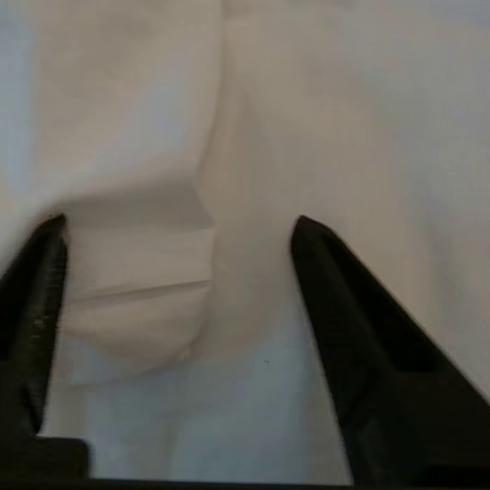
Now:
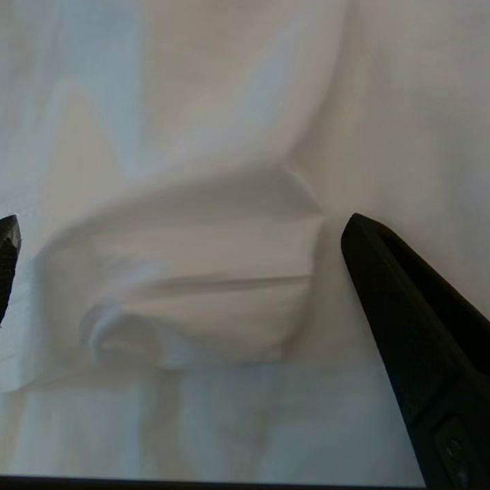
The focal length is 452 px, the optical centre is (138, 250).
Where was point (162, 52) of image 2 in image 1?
[51, 67]
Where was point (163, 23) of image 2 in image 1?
[50, 39]
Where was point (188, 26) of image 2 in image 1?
[76, 45]
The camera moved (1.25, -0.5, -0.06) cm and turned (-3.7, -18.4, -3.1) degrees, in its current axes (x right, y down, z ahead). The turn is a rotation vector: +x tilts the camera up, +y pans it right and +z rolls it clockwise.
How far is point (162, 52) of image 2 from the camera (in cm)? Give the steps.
In image 1: (51, 67)
Lens distortion: small
Without the rotation = (51, 67) rotated by (3.7, 18.4, 3.1) degrees = (208, 33)
Disparity in x = 208 − 162 = 46 px
Pixels from centre = 208 − 138 = 70 px
Depth = (focal length × move right − pixels from centre × move ahead) / disparity = (452 × 1.25 − 70 × (-0.06)) / 46 = (565 − (-4.2)) / 46 = 569.2 / 46 = 12.4 cm
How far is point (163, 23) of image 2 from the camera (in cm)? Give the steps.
In image 1: (50, 39)
Lens distortion: small
Without the rotation = (50, 39) rotated by (3.7, 18.4, 3.1) degrees = (209, 3)
Disparity in x = 209 − 163 = 46 px
Pixels from centre = 209 − 138 = 71 px
Depth = (focal length × move right − pixels from centre × move ahead) / disparity = (452 × 1.25 − 71 × (-0.06)) / 46 = (565 − (-4.26)) / 46 = 569.26 / 46 = 12.4 cm
